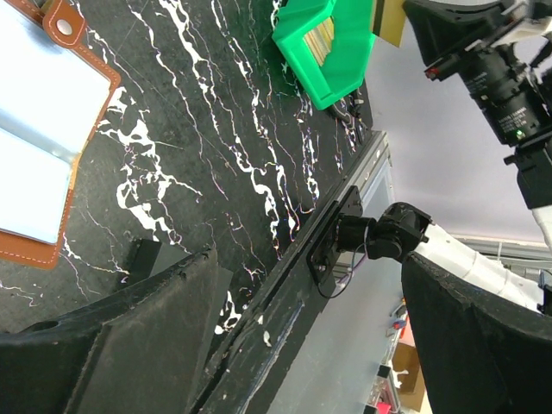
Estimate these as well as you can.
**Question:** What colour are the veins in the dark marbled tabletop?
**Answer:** The veins are white.

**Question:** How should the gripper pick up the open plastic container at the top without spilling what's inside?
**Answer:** Grip it gently by a side wall and keep it level with the opening facing up.

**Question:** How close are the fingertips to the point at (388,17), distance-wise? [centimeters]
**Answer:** 39.0 centimeters.

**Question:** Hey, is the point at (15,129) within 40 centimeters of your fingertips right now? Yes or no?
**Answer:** Yes.

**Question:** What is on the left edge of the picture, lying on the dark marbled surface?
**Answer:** It is an open case or tray with a white inside and a brown stitched border.

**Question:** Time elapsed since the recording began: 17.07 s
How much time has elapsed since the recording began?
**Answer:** 17.07 s

